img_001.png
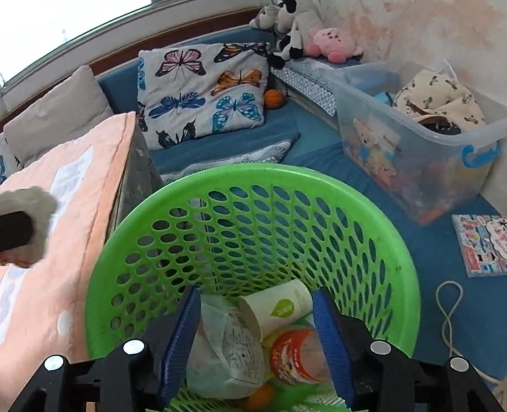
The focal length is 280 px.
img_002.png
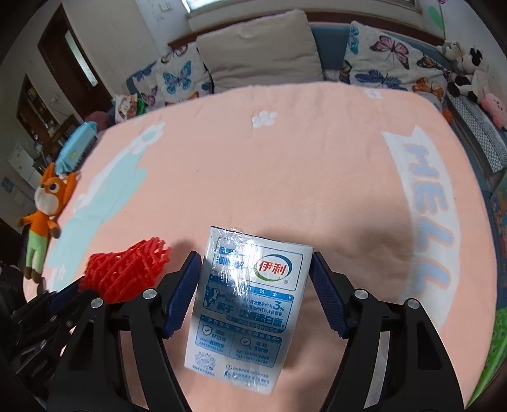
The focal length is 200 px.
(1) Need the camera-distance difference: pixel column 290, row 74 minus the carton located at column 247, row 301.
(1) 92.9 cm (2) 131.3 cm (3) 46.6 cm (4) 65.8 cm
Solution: 4
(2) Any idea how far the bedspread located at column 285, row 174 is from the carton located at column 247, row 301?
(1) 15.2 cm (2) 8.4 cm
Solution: 1
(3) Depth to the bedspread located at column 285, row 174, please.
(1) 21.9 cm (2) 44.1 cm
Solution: 1
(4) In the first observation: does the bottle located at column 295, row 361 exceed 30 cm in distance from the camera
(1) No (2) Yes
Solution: 1
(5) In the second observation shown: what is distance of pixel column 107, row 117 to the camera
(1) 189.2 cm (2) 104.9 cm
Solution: 2
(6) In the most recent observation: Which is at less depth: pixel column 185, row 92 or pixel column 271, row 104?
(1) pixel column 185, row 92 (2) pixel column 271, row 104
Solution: 2
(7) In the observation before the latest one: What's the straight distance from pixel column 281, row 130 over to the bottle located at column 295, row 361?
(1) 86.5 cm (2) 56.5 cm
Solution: 1
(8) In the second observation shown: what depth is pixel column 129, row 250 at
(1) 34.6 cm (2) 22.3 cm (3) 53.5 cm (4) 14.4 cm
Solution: 4
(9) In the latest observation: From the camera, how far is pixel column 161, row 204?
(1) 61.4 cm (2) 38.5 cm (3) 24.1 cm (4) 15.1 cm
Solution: 3
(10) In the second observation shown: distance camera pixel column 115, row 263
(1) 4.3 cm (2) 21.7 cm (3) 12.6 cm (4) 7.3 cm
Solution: 3
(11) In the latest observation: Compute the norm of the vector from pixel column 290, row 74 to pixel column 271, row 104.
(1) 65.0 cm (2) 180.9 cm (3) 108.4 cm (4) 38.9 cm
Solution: 1
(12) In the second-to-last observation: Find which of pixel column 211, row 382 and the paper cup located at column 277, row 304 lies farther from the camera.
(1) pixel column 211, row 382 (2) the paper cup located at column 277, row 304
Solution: 2
